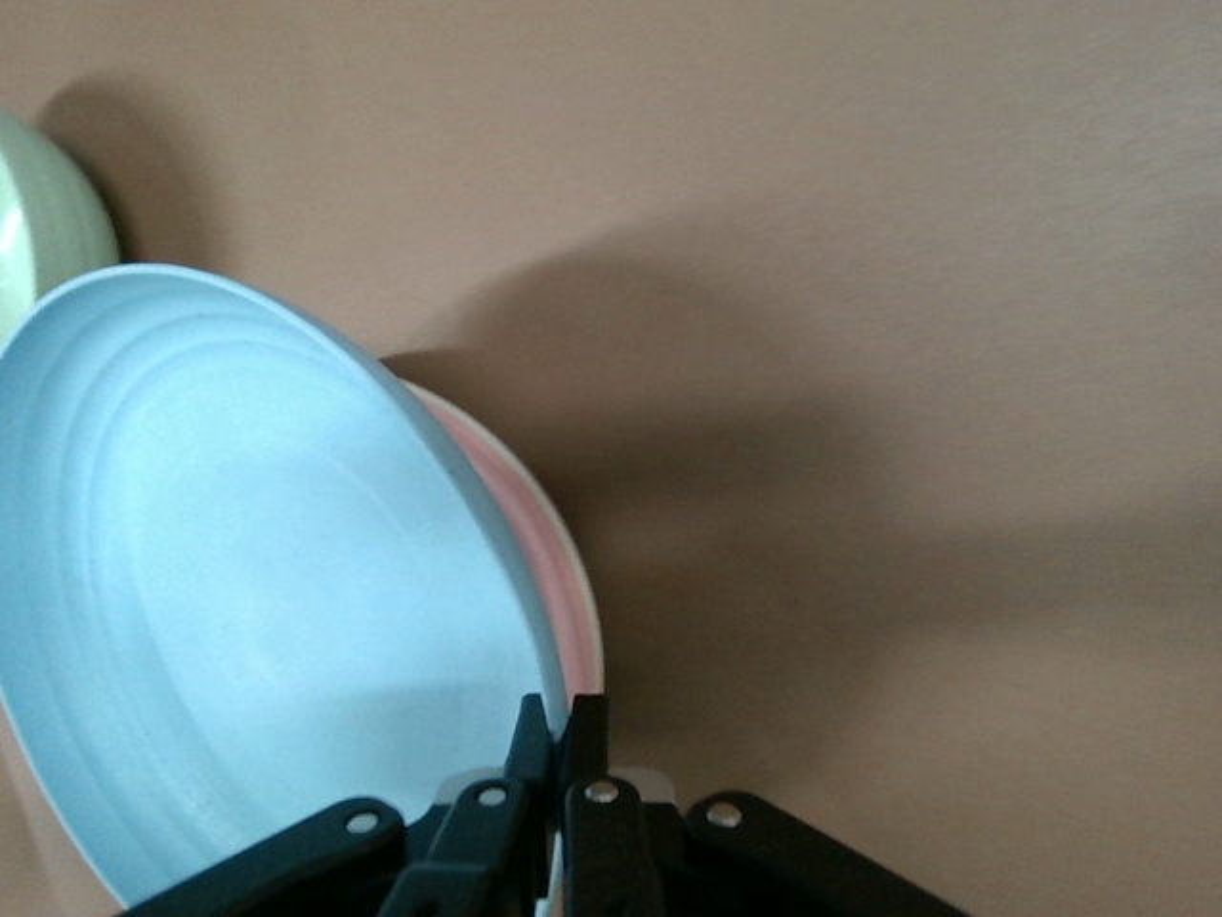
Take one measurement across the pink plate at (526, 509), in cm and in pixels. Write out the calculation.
True span: about 10.5 cm
Edge pixels: (463, 412), (604, 688)
Span in the image = sqrt((604 - 463)^2 + (688 - 412)^2) = 310 px
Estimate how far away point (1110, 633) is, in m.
0.21
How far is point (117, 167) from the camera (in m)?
0.32
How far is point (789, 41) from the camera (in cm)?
21.2
